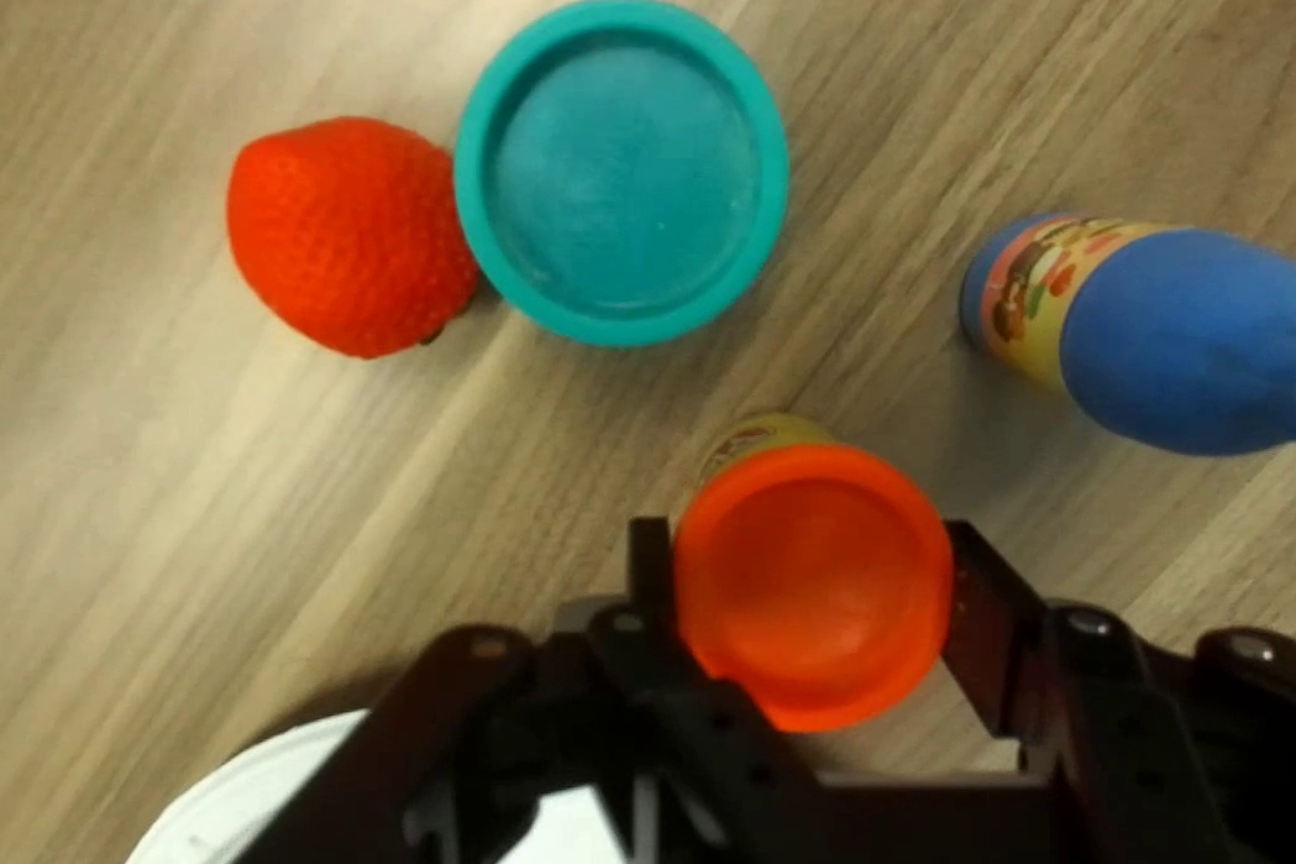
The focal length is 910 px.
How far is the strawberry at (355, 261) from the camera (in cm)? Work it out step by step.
Physical size ≈ 4.1 cm
Edges: (319, 123), (380, 356)
Size in pixels = √((380 − 319)² + (356 − 123)²) = 241 px
Depth = focal length × physical size / size in pixels = 910 × 4.1 / 241 = 15.5 cm
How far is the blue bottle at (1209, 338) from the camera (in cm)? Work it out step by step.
Physical size ≈ 3.1 cm
Edges: (1179, 453), (1236, 237)
Size in pixels = √((1236 − 1179)² + (453 − 237)²) = 223 px
Depth = focal length × physical size / size in pixels = 910 × 3.1 / 223 = 12.7 cm
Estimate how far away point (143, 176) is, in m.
0.19
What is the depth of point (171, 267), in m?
0.20
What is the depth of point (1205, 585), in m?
0.21
